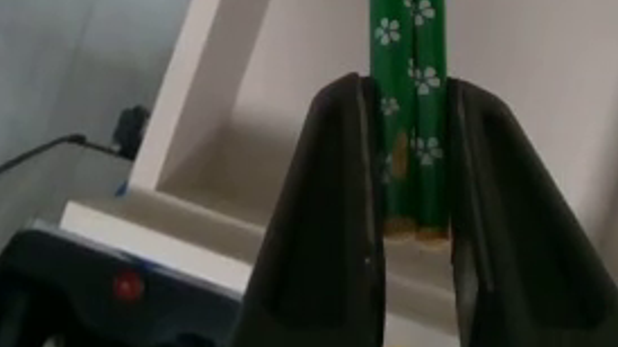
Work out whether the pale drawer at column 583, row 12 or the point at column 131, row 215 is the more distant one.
the pale drawer at column 583, row 12
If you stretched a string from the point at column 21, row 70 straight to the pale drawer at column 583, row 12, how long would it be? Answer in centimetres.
77.3 centimetres
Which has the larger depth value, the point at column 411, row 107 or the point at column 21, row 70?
the point at column 21, row 70
